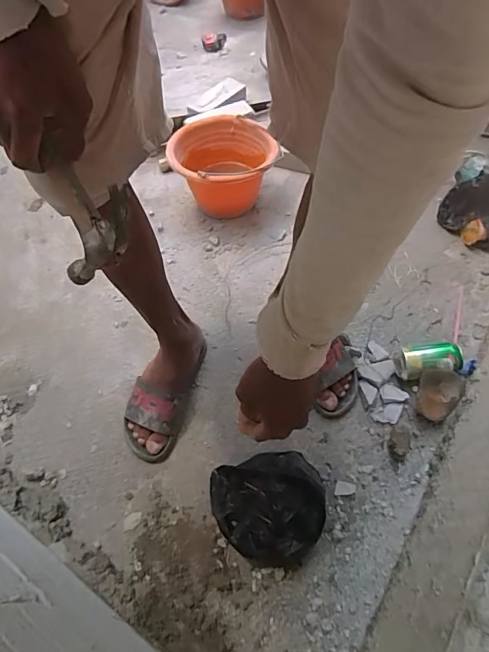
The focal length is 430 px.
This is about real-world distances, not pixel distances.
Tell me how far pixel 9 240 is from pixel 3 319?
0.27 metres

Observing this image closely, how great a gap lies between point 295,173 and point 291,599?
996 millimetres

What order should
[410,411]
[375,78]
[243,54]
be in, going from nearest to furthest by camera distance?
[375,78] → [410,411] → [243,54]

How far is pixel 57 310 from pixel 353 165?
2.929ft

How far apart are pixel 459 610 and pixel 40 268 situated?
3.491 feet

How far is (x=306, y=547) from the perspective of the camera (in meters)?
0.66

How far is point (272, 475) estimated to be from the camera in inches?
29.09

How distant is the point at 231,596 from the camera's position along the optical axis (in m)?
0.67

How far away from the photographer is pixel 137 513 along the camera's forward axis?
2.458ft

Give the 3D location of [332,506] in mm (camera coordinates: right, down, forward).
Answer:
(152, 309, 732)

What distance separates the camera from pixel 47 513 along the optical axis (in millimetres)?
735

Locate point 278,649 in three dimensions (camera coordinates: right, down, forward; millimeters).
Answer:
(51, 478, 629)

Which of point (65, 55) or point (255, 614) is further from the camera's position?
point (255, 614)

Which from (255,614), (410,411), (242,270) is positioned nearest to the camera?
(255,614)

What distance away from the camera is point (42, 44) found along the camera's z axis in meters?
0.39

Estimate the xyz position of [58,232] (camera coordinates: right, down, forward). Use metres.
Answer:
(-0.488, -0.246, 1.117)

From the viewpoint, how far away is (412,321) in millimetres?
935

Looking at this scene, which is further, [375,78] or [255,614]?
[255,614]

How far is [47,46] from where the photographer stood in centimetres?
38.9

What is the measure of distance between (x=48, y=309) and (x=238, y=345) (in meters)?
0.47

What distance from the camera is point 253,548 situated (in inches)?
26.42

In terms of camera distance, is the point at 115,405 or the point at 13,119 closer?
the point at 13,119

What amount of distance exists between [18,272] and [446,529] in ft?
3.49
